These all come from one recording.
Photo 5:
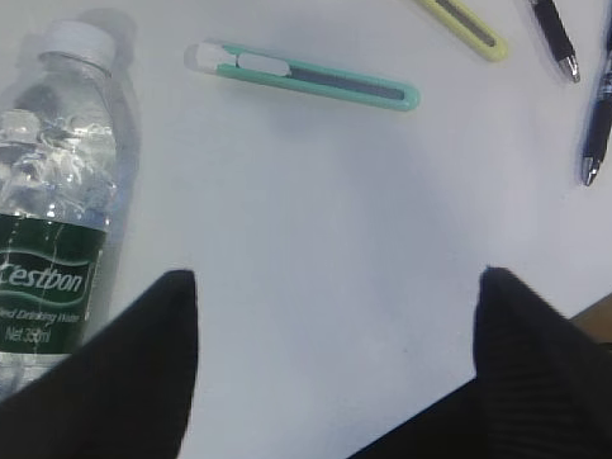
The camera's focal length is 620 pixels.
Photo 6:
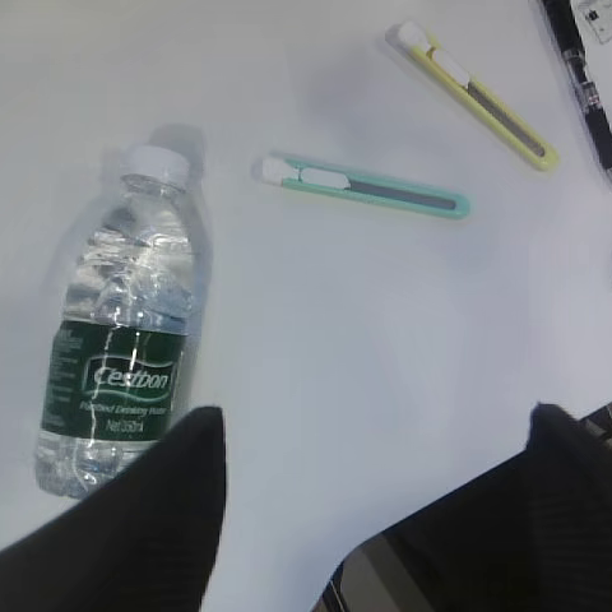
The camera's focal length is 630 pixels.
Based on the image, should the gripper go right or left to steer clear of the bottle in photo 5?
right
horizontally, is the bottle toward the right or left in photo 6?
left
